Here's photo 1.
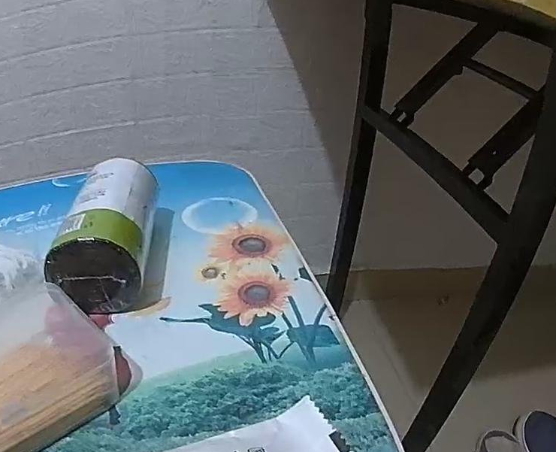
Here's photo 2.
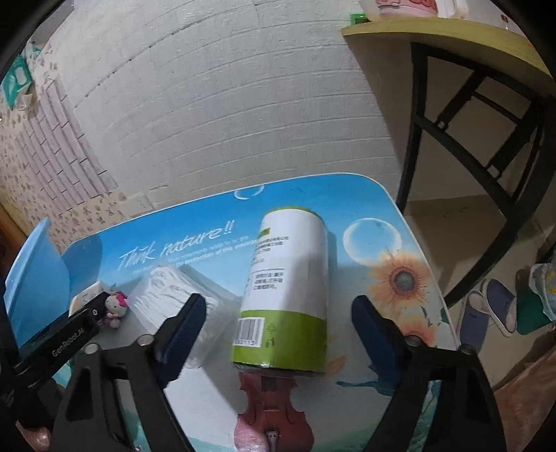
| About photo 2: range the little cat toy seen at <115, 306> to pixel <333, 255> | 19.5 cm. |
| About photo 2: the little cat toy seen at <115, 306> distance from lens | 14.3 cm. |
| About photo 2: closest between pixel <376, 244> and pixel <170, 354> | Pixel <170, 354>. |
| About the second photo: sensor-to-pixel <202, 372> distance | 11.5 cm. |
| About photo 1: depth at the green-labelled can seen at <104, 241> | 19.4 cm. |
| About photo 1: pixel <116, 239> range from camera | 19.8 cm. |
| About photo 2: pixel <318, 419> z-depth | 8.6 cm. |
